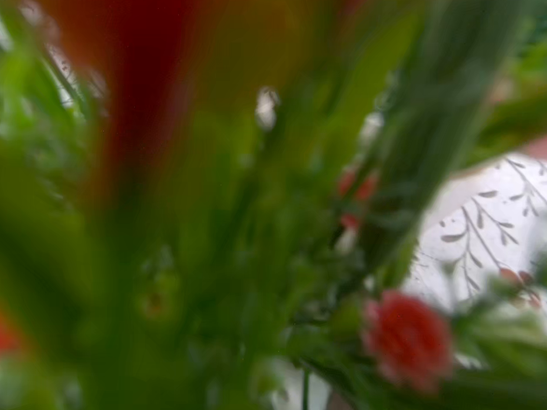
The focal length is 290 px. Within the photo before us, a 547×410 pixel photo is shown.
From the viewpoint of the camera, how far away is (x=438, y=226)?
16.7cm

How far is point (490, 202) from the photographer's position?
0.17 m

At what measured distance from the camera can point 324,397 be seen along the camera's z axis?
0.404 feet

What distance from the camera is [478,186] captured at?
0.18m

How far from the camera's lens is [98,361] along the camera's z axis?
80 mm

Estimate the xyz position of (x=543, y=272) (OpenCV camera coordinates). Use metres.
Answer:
(0.131, 0.031, 0.157)

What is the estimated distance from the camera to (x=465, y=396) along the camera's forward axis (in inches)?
3.25

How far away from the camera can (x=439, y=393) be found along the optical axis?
0.278 ft

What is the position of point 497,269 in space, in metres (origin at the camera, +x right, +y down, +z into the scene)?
(0.111, 0.030, 0.158)

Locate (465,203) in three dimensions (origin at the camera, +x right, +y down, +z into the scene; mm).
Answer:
(106, -1, 173)

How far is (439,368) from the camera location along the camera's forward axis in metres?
0.09

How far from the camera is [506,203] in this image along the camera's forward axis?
173mm
